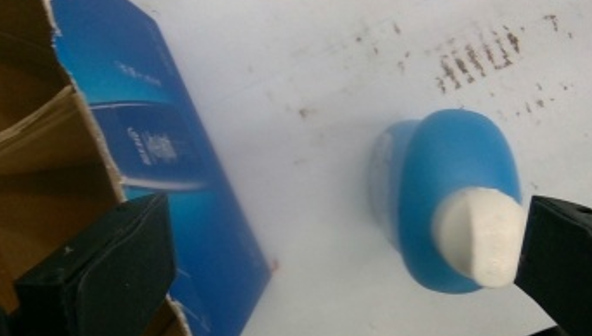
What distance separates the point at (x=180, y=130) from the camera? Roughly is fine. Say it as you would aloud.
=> Twenty-seven centimetres.
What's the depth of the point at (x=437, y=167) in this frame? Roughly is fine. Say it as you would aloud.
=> Sixteen centimetres.
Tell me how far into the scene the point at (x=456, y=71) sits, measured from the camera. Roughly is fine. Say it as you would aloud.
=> Thirty-one centimetres.
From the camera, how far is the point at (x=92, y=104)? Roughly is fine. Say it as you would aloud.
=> Eighteen centimetres.
